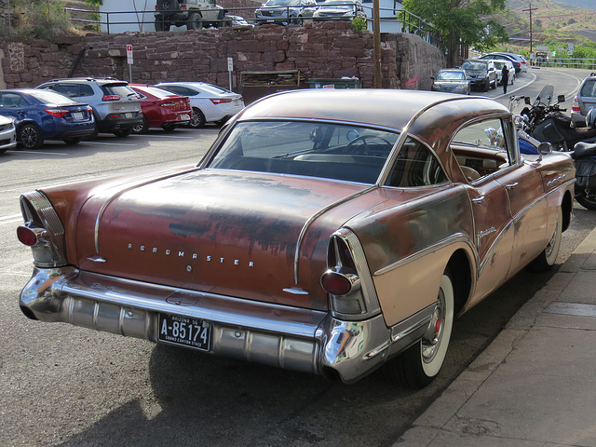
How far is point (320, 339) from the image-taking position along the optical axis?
3.22 metres

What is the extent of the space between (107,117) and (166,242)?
53.7 feet

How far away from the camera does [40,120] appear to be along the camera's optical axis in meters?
17.2

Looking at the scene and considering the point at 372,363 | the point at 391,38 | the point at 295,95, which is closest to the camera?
the point at 372,363

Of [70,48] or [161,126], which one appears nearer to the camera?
[161,126]

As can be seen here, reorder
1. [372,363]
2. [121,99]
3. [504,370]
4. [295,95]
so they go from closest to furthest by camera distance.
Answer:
[372,363]
[504,370]
[295,95]
[121,99]

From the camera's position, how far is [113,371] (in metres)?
4.29

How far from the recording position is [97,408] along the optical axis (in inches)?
149

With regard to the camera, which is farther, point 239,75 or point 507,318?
point 239,75

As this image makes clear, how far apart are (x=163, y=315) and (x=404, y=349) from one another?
1.21 m

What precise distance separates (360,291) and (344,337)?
8.6 inches

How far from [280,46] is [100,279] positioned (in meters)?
29.4

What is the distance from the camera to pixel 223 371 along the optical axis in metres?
4.29

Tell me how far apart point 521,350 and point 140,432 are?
2390 mm

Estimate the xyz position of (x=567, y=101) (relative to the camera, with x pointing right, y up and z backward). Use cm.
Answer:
(1224, 556, -3297)

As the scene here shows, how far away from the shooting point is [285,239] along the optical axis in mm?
3391

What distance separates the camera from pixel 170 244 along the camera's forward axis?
3637mm

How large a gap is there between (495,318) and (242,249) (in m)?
2.61

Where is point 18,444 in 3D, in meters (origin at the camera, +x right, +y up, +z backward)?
(-1.32, -1.04, -3.42)

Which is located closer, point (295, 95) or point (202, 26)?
point (295, 95)

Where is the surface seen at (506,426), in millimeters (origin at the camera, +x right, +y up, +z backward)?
(989, -967, -3449)

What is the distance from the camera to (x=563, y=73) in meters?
60.3

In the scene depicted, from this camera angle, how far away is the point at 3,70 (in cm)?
3088
